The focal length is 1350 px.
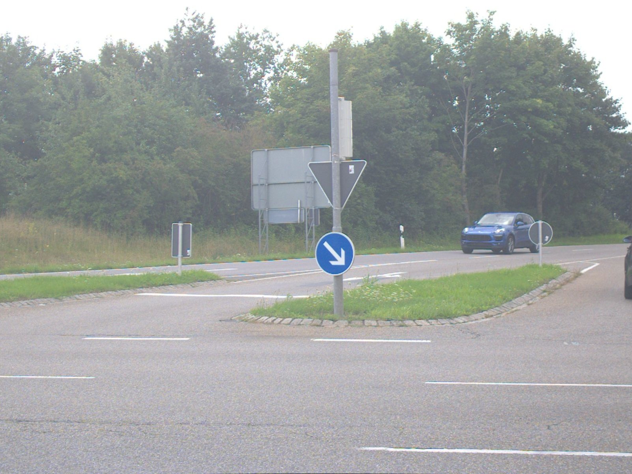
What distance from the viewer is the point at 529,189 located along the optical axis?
78.2m

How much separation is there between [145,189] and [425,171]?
60.3ft

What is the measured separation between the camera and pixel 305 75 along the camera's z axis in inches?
2366

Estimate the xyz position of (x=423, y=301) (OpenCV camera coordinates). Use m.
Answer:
(1.65, 0.98, 20.82)

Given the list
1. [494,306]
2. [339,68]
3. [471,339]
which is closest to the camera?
[471,339]

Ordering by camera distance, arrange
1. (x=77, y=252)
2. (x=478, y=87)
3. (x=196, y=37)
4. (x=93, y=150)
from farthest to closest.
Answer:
(x=478, y=87) > (x=196, y=37) > (x=93, y=150) > (x=77, y=252)

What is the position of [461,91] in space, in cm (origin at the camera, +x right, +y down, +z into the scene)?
(775, -773, 7222)

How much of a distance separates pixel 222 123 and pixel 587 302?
3845 cm

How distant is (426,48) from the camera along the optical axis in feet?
234

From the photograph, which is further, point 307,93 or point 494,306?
point 307,93

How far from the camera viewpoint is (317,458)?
836cm

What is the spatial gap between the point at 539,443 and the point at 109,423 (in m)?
3.09

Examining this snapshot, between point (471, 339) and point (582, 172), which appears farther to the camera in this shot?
point (582, 172)

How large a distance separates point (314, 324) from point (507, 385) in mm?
6975

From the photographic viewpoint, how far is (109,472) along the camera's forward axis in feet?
26.4

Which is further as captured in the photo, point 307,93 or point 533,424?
point 307,93

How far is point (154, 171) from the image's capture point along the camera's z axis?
48.8 meters

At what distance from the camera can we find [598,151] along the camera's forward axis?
3057 inches

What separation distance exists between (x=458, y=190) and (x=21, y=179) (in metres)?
21.7

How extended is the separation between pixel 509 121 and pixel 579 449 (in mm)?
63192

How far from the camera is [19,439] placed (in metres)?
9.18

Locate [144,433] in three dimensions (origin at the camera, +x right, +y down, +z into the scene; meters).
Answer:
(-1.19, 1.35, 9.37)

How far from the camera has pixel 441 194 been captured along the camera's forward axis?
209ft
